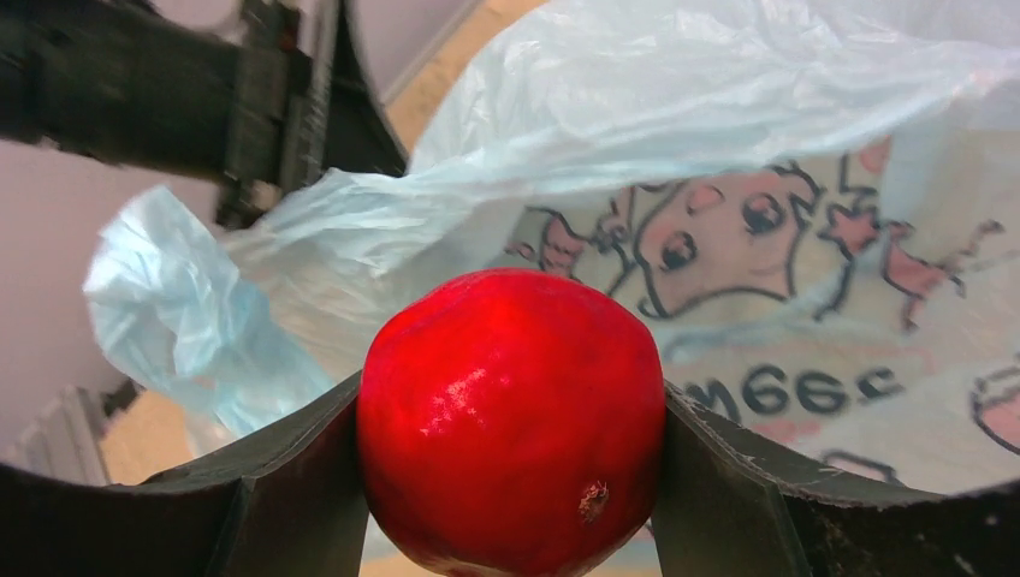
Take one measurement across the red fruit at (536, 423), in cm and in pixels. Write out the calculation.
Actual span ≈ 6.1 cm
Endpoints: (357, 423), (663, 423)
Apparent span = 663 − 357 = 306 px
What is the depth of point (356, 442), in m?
0.11
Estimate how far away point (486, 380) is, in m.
0.09
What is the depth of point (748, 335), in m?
0.27
